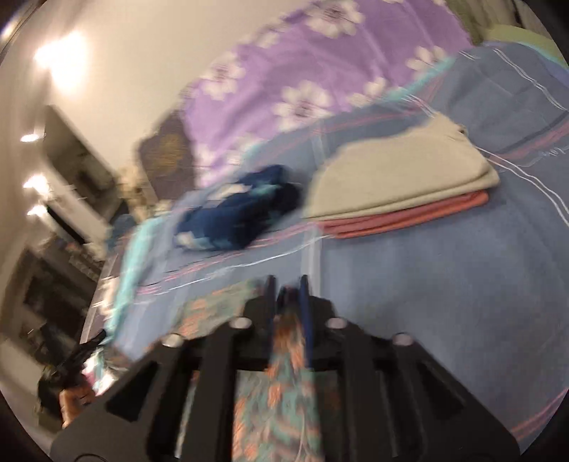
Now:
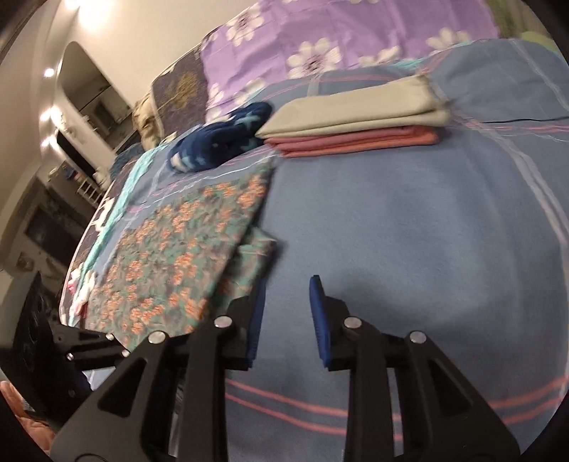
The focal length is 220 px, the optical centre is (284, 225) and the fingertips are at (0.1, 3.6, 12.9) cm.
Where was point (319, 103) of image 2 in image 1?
[363, 172]
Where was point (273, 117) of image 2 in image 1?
[315, 194]
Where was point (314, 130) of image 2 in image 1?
[375, 209]
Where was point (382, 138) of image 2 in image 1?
[443, 207]
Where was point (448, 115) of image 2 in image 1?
[496, 171]
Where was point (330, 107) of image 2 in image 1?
[379, 177]
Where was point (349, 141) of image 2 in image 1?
[412, 215]
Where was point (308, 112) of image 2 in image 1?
[356, 185]
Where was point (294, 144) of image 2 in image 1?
[353, 225]
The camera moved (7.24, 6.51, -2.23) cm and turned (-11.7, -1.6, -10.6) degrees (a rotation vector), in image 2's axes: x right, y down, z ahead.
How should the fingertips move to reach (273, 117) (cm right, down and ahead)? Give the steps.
In image 1: (315, 194)
Lens distortion: small
Corrected for the turn = (315, 194) rotated by (11.7, 1.6, 10.6) degrees = (333, 153)
Parallax in x = 333 − 273 = 60 px
Pixels from centre = 333 − 284 = 49 px
Depth = (focal length × move right − pixels from centre × move ahead) / parallax = (220 × 7.24 − 49 × (-2.23)) / 60 = (1592.8 − (-109.27)) / 60 = 1702.07 / 60 = 28.4 cm
Right of the camera ≈ -1.5 cm
Down from the camera ≈ -15.4 cm
From the fingertips = (right, down, depth) − fingertips = (-1.5, -15.4, 28.4) − (0.1, 3.6, 12.9) = (-1.6, -19.0, 15.5) cm
Between the fingers? no
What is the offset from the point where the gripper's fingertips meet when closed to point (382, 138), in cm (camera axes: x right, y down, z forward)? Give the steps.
In image 1: (443, 207)
Lens distortion: too large to triangulate
Depth by eye ≈ 19.4 cm
Right of the camera ≈ 9.9 cm
Down from the camera ≈ -8.9 cm
From the fingertips = (right, down, depth) − fingertips = (9.9, -8.9, 19.4) − (0.1, 3.6, 12.9) = (9.8, -12.5, 6.5) cm
Between the fingers? no
